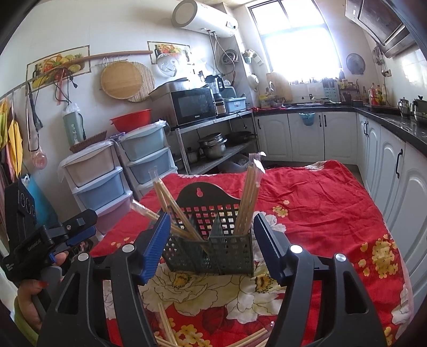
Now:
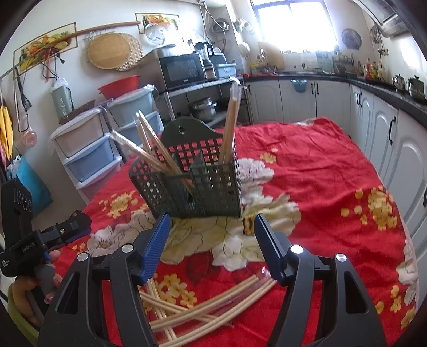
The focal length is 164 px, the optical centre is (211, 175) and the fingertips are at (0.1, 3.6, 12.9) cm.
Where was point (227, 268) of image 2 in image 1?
[239, 321]
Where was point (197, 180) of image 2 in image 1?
[215, 246]
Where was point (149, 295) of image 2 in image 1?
[167, 341]
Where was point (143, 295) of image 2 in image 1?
[161, 341]
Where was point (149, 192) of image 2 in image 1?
[166, 249]
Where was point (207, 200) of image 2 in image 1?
[223, 262]
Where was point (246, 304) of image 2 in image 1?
out of view
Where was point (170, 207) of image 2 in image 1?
[187, 263]
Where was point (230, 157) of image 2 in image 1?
[248, 230]
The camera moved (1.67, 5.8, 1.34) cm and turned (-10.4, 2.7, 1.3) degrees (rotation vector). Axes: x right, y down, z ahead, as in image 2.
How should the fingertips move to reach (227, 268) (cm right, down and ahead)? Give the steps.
Same point in image 1: (239, 321)
Lens distortion: too large to triangulate
Estimated depth ≈ 19.1 cm
Right of the camera ≈ 2.0 cm
Down from the camera ≈ 12.3 cm
Offset = (right, down, depth) - fingertips = (2.0, 12.3, 19.1) - (0.1, 3.6, 12.9) = (1.9, 8.7, 6.2) cm
Between the fingers? no
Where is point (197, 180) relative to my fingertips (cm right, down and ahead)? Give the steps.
Same point in image 1: (215, 246)
Lens distortion: too large to triangulate
Estimated depth ≈ 23.6 cm
Right of the camera = (x - centre x) * depth / focal length = (197 - 211) * 23.6 / 164 = -2.0 cm
Down from the camera = (y - centre y) * depth / focal length = (180 - 175) * 23.6 / 164 = 0.7 cm
Offset = (right, down, depth) - fingertips = (-2.0, 0.7, 23.6) - (0.1, 3.6, 12.9) = (-2.1, -2.9, 10.7) cm
Between the fingers? no
